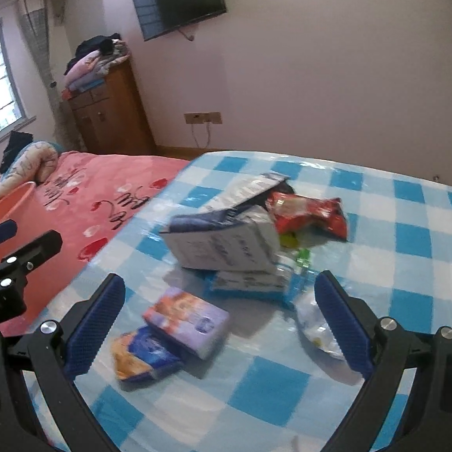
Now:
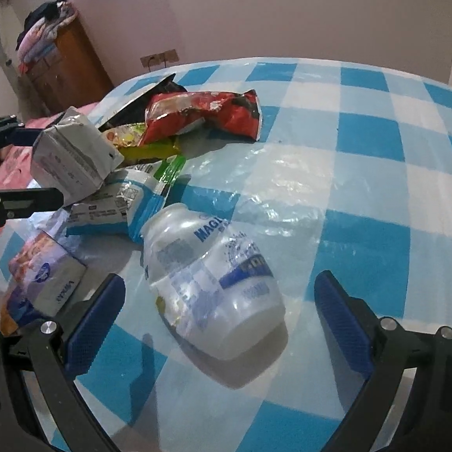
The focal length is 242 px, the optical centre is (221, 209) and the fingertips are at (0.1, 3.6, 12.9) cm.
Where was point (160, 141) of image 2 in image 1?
[286, 234]
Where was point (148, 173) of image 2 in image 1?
[293, 260]
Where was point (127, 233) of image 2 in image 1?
[282, 300]
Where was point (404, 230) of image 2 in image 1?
[430, 298]
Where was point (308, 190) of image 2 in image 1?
[382, 276]
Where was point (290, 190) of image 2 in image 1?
[372, 276]
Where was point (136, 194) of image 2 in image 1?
[290, 274]
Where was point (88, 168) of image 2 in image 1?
[265, 252]
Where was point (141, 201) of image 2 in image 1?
[291, 279]
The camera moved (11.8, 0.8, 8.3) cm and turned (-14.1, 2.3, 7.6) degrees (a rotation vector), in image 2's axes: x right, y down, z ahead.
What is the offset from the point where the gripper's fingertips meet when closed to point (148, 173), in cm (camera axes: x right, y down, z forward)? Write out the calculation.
In image 1: (293, 260)
Lens distortion: small
With the camera's turn undone = (293, 260) rotated by (14.1, -2.3, -7.6) degrees = (283, 191)
Parallax in x = 283 − 148 = 135 px
Pixels from centre = 283 − 221 = 62 px
Depth = (focal length × move right − pixels from centre × move ahead) / parallax = (242 × 11.8 − 62 × 8.3) / 135 = (2855.6 − 514.6) / 135 = 2341 / 135 = 17.3 cm
Right of the camera ≈ -5.5 cm
Down from the camera ≈ -2.7 cm
From the fingertips = (right, down, depth) − fingertips = (-5.5, -2.7, 17.3) − (0.1, 3.6, 12.9) = (-5.6, -6.3, 4.4) cm
Between the fingers? no
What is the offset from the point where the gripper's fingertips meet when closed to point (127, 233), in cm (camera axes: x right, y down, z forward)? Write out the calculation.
In image 1: (282, 300)
Lens distortion: too large to triangulate
Estimated depth ≈ 16.2 cm
Right of the camera ≈ -6.7 cm
Down from the camera ≈ 1.8 cm
From the fingertips = (right, down, depth) − fingertips = (-6.7, 1.8, 16.2) − (0.1, 3.6, 12.9) = (-6.8, -1.8, 3.3) cm
Between the fingers? no
